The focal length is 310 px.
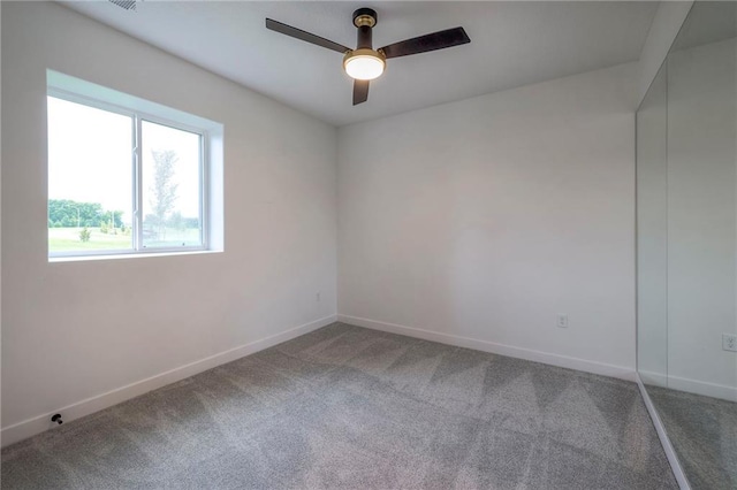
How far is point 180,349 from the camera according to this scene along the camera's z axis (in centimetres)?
255

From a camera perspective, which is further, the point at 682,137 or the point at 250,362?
the point at 250,362

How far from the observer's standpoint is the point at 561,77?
9.03 feet

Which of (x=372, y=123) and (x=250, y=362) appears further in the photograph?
(x=372, y=123)

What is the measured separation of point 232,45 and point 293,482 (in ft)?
9.34

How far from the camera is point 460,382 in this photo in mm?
2535

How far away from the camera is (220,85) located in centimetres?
278

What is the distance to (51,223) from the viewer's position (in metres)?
2.04

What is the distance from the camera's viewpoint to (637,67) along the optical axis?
246cm

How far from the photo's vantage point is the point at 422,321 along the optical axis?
3.55 meters

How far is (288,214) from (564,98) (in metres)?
2.91

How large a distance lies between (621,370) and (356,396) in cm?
221

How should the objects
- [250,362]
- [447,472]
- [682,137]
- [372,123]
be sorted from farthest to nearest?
[372,123], [250,362], [682,137], [447,472]

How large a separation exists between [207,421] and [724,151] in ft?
10.9

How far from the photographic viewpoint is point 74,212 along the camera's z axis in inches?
84.5

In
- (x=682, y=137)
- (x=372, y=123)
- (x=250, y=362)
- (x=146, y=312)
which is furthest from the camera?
(x=372, y=123)

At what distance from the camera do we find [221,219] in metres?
2.84

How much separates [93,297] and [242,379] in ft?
3.97

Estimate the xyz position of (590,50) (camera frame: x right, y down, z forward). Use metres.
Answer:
(1.68, -1.48, 2.34)

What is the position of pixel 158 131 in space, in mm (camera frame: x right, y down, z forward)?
(-1779, -960, 2617)

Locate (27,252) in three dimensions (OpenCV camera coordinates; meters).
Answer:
(-1.99, 0.04, 1.80)

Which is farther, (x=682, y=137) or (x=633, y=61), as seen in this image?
(x=633, y=61)

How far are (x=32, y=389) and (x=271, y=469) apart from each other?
5.08 feet
